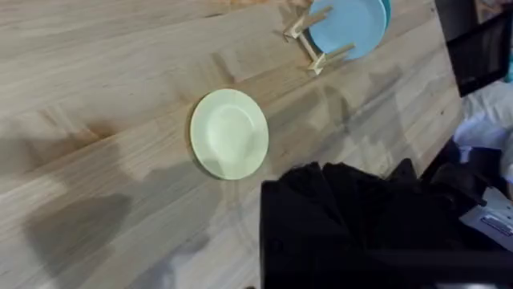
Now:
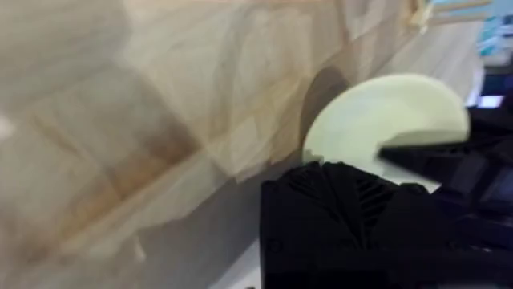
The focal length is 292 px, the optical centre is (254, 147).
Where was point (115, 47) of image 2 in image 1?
[74, 88]
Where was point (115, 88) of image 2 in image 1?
[73, 102]
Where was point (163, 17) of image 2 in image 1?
[96, 76]
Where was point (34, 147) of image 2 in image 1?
[40, 121]
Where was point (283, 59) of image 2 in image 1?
[174, 92]
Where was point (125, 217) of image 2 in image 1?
[77, 156]
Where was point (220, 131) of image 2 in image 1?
[131, 125]
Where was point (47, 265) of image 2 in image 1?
[42, 168]
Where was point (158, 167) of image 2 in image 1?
[94, 137]
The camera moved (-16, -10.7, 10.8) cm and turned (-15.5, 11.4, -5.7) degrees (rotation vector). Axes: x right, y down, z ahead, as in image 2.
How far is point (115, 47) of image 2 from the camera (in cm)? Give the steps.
Match in image 1: (74, 88)
Lens distortion: small
With the camera's turn undone = (74, 88) rotated by (15.5, -11.4, 5.7) degrees = (-36, -49)
Parallax in x = -36 - 115 = -151 px
Pixels from centre = -36 - 254 = -290 px
Depth = (focal length * move right - pixels from centre * move ahead) / parallax = (292 * (-16) - (-290) * 10.8) / (-151) = (-4672 - (-3132)) / (-151) = -1540 / (-151) = 10.2 cm
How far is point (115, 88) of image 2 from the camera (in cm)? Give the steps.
Match in image 1: (73, 102)
Lens distortion: small
With the camera's turn undone = (73, 102) rotated by (15.5, -11.4, 5.7) degrees = (-35, -29)
Parallax in x = -35 - 115 = -150 px
Pixels from centre = -35 - 254 = -289 px
Depth = (focal length * move right - pixels from centre * move ahead) / parallax = (292 * (-16) - (-289) * 10.8) / (-150) = (-4672 - (-3121.2)) / (-150) = -1550.8 / (-150) = 10.3 cm
